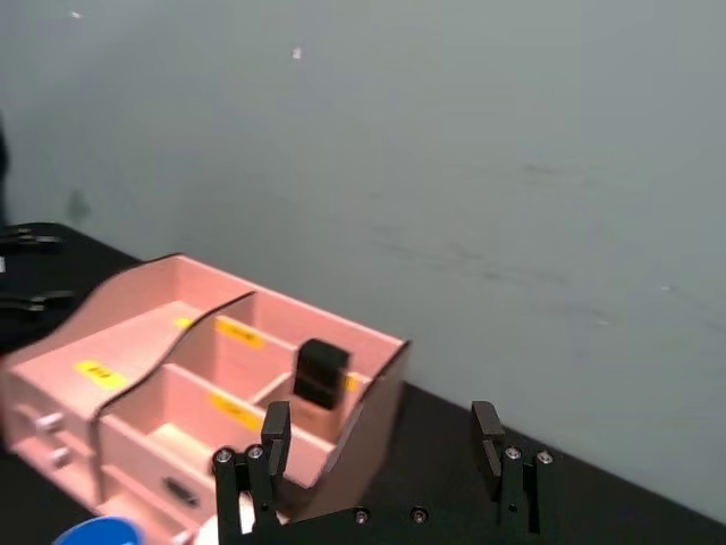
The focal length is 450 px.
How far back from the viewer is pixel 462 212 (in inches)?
19.45

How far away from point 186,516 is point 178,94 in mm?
565

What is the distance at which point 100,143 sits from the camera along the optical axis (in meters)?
0.762

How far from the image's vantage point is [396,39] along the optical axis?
18.68 inches

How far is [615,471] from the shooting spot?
493mm

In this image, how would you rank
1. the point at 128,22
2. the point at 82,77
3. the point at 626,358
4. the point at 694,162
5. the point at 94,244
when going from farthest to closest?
the point at 94,244, the point at 82,77, the point at 128,22, the point at 626,358, the point at 694,162

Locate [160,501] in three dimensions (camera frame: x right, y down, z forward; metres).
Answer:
(-0.140, 0.160, 0.310)

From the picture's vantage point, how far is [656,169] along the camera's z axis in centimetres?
39.6

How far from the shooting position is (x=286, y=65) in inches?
21.54

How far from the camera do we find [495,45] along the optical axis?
0.431m

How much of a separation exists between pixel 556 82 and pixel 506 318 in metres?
0.247

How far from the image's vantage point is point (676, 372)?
436mm

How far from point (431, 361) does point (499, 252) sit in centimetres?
16.8

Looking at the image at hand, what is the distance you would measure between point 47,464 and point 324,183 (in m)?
0.402

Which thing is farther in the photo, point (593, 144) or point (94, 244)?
point (94, 244)

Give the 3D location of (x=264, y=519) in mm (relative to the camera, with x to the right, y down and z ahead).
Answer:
(-25, 64, 116)

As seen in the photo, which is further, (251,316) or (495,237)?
(495,237)

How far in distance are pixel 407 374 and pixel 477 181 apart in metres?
0.265

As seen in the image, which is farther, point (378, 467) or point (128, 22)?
point (128, 22)

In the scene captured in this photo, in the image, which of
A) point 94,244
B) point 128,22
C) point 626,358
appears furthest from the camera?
point 94,244

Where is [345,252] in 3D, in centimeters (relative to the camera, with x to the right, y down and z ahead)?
(-1.9, -2.7, 58.4)

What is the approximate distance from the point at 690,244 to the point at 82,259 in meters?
0.843

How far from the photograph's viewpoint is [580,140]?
1.374ft
